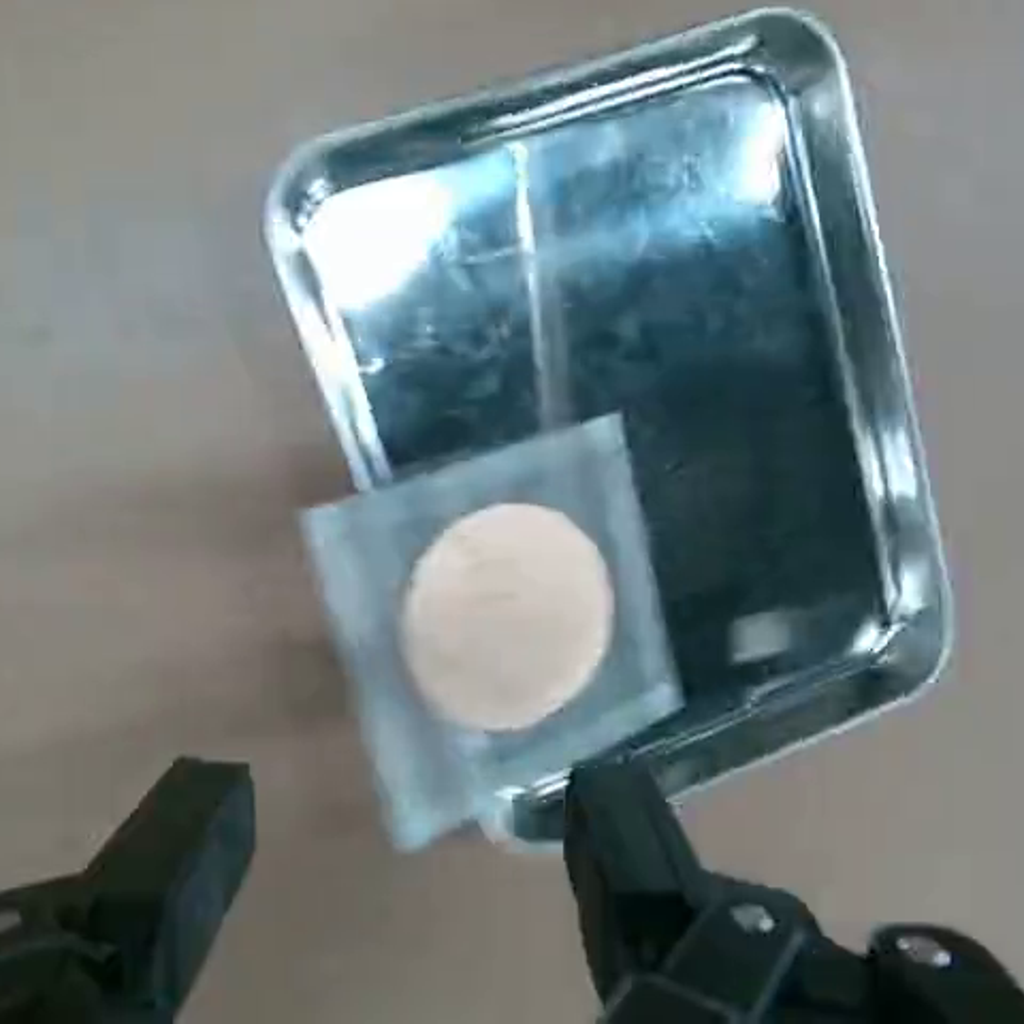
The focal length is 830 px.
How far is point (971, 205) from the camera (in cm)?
32.2
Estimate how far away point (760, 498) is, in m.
0.326
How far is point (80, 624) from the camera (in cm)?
28.8
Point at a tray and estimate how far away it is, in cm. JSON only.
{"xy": [845, 382], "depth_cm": 32.4}
